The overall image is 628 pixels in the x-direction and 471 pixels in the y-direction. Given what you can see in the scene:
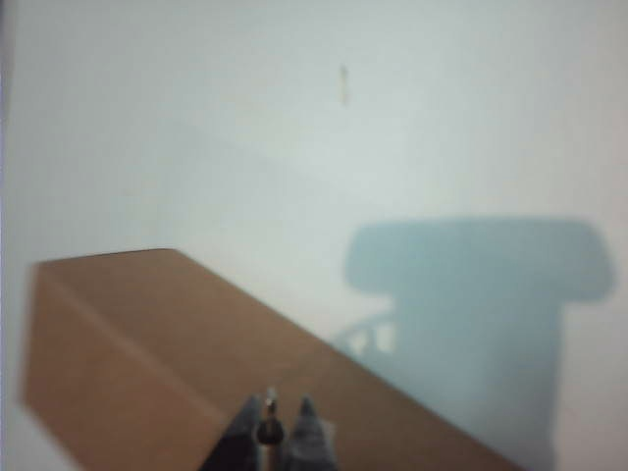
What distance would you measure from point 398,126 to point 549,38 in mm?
50

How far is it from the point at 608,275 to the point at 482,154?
50 mm

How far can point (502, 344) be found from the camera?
14.3cm

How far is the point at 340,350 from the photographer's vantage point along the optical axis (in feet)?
0.576

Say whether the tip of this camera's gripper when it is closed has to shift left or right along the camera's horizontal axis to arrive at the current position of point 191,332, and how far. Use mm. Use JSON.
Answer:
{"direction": "left", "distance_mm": 37}

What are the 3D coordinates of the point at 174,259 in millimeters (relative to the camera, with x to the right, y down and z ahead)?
(-70, 11, 211)

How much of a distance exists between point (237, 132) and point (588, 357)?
6.07 inches

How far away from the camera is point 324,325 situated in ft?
0.587

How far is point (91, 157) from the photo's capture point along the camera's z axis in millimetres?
255

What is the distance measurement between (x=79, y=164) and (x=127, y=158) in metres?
0.045

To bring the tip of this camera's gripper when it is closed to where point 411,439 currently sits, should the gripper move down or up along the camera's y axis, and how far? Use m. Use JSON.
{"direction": "down", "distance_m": 0.024}

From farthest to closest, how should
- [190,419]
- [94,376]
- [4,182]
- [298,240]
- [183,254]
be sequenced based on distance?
[4,182], [183,254], [298,240], [94,376], [190,419]

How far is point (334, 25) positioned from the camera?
0.542 feet

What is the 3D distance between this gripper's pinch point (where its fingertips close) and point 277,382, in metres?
0.052

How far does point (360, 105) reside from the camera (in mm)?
162

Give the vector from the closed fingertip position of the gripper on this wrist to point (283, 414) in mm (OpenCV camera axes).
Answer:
(-2, 14, 36)

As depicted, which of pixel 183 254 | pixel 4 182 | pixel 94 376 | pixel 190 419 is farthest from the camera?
pixel 4 182

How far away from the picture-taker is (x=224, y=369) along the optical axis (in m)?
0.144

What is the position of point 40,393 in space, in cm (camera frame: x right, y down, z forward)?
(-10.9, 6.1, 17.4)

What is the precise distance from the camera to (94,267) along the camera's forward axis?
180 millimetres

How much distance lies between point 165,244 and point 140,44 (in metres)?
0.101

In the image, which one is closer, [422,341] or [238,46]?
[422,341]

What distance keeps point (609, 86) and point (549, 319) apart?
68 mm

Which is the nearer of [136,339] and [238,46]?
[136,339]

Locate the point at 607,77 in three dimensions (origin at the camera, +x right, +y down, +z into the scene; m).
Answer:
(0.078, -0.044, 0.122)

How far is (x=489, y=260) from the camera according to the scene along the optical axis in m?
0.143
